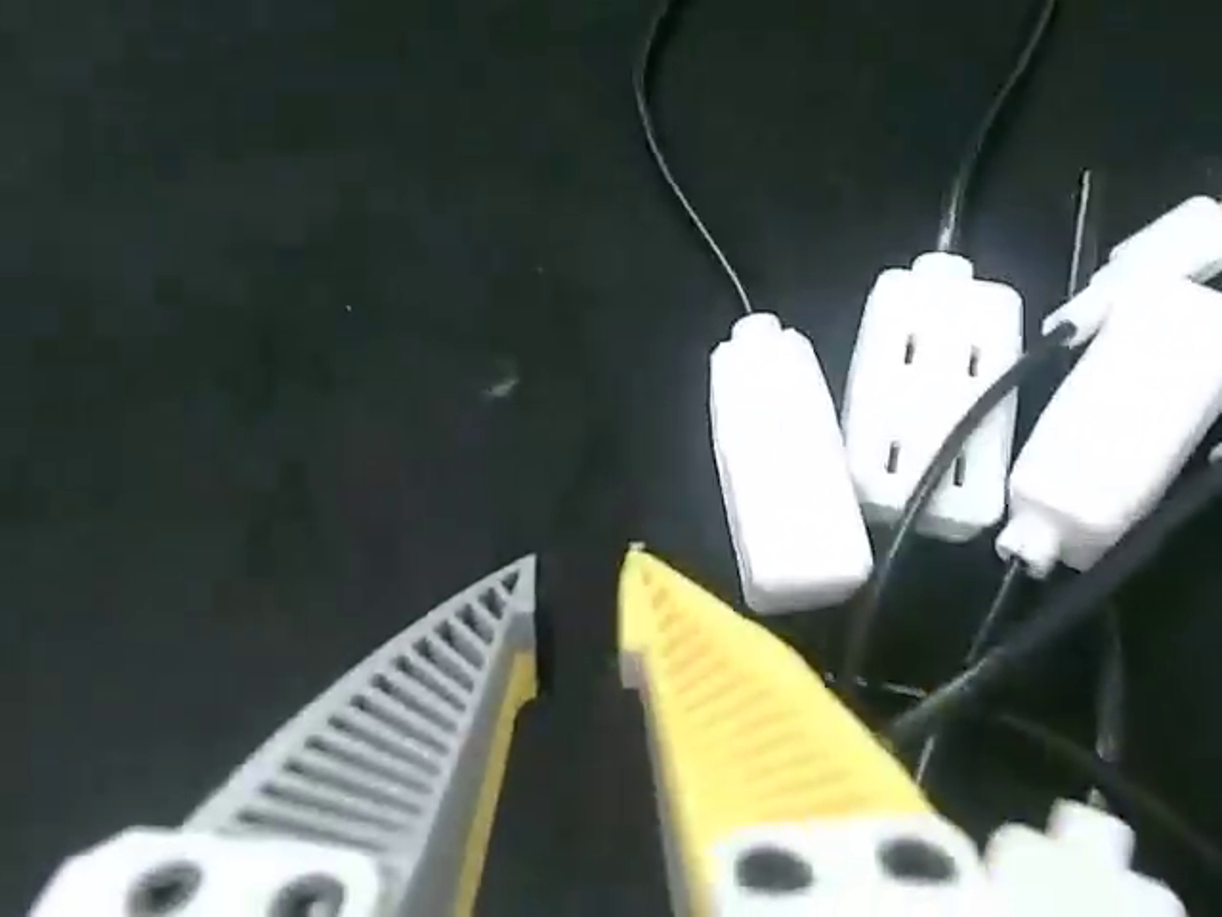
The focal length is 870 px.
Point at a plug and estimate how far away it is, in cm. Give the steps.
Position in the image: (795, 520)
Opposite edges: (750, 315), (814, 606)
Size in the image = sqrt((814 - 750)^2 + (606 - 315)^2) = 298 px
Physical size ≈ 5.4 cm
Distance from the camera = focal length * physical size / size in the image = 870 * 5.4 / 298 = 15.8 cm
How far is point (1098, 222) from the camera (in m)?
0.183
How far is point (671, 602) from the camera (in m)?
0.124
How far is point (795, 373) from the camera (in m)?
0.153
